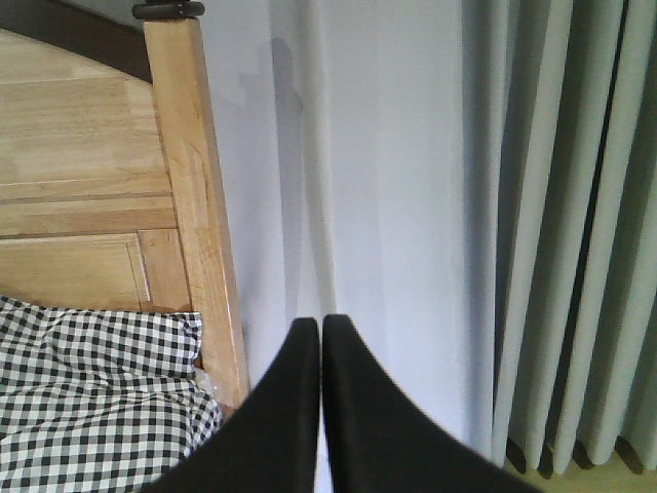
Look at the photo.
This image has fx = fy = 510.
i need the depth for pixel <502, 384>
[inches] 42.3
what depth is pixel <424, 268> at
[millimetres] 876
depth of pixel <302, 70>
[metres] 0.787
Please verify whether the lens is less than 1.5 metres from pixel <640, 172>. yes
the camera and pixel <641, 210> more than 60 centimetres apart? yes
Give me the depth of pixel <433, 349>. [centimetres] 90.8
